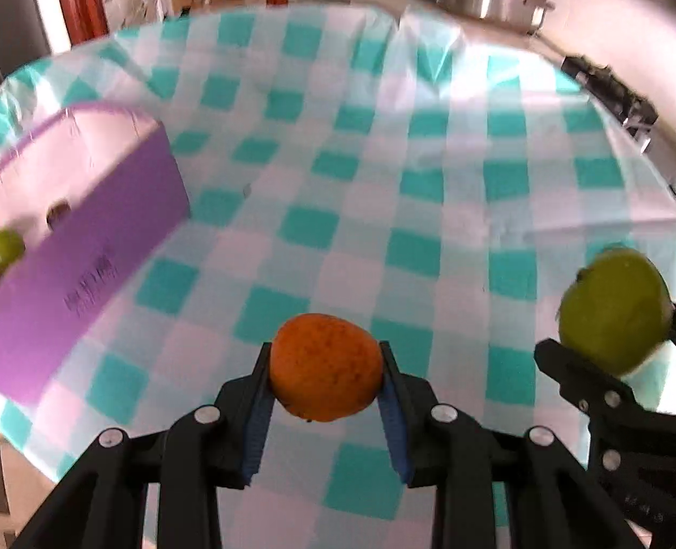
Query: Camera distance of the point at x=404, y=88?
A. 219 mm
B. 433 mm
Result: B
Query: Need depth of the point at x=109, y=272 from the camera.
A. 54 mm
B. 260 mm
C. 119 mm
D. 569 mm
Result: B
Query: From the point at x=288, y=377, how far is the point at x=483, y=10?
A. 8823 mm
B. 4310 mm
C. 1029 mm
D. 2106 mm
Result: C
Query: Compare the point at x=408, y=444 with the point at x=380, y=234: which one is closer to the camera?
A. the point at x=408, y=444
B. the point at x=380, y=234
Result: A
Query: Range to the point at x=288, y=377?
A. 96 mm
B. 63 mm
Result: A
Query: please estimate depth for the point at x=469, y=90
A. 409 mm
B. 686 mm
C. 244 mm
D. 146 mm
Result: A
